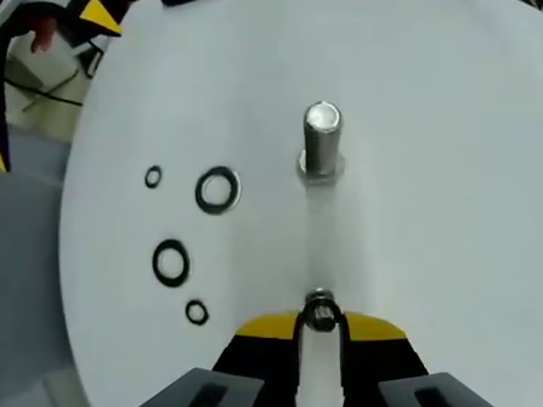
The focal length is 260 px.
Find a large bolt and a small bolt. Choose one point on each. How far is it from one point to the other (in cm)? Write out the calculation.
Large bolt: pixel (322, 142), depth ≈ 12.4 cm
Small bolt: pixel (320, 305), depth ≈ 12.9 cm
Offset in the image plane ≈ 8.4 cm
Depth offset = 12.9 - 12.4 = 0.5 cm
Straight-line distance = √(offset in the image plane² + depth offset²) = √(8.4² + 0.5²) = 8.4 cm
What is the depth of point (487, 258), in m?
0.160
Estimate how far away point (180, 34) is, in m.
0.218
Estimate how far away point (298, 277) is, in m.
0.160
